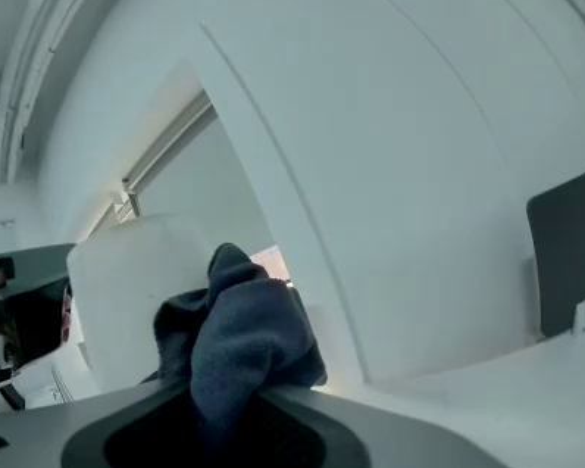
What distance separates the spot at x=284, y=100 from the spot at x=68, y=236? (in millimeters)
1604 mm.
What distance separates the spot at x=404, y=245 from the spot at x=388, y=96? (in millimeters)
304 mm.
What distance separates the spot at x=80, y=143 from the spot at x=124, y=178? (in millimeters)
403 mm.
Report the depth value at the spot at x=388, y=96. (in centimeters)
44.7 cm.
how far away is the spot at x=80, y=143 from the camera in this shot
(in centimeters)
87.5 cm.
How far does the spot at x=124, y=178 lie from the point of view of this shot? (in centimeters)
93.9 cm.
